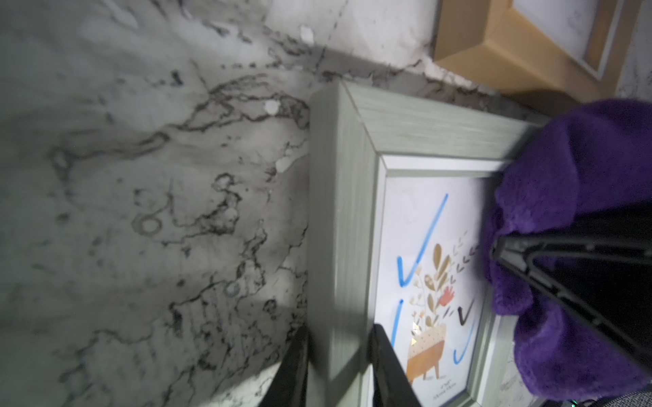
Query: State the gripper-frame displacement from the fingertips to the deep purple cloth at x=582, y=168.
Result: Right: 0.097 m, up: 0.060 m, forward: 0.022 m
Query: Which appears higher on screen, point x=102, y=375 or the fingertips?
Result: The fingertips
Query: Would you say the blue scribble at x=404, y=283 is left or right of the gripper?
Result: Right
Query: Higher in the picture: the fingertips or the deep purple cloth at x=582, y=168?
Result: The deep purple cloth at x=582, y=168
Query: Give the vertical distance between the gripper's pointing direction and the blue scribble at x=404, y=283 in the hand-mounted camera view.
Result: Up: 0.016 m
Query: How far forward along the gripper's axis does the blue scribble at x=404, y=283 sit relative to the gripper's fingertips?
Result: 0.011 m
